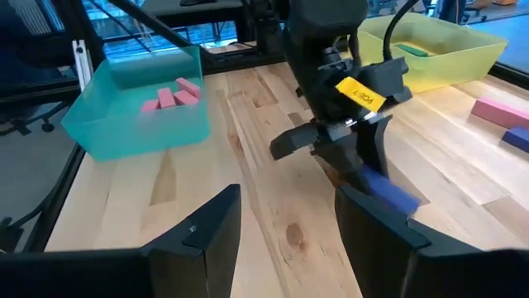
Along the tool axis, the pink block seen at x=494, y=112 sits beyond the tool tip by eleven inches.
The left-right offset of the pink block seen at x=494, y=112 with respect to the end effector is twelve inches to the right.
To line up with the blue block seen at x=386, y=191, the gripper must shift right.
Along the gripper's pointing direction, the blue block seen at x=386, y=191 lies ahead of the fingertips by six inches.
